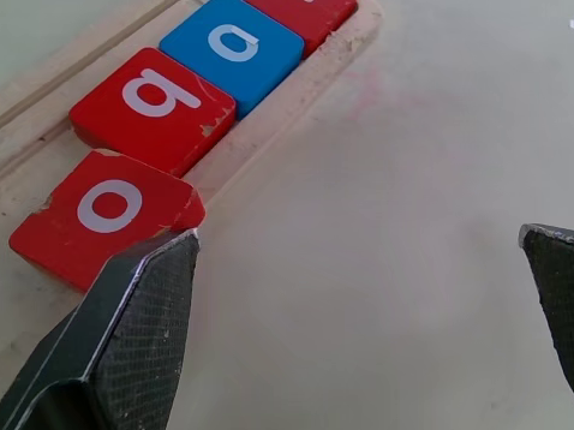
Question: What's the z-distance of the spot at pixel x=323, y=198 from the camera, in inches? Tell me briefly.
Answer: Approximately 5.2in.

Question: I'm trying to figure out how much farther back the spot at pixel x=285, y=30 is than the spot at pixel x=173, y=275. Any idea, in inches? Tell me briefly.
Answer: The spot at pixel x=285, y=30 sits 2.0in further back.

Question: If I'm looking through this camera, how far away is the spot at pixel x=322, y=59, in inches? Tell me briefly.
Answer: About 5.7in.

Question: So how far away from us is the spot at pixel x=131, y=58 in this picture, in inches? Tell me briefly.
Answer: That's 4.9in.

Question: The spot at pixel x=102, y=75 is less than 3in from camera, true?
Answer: No

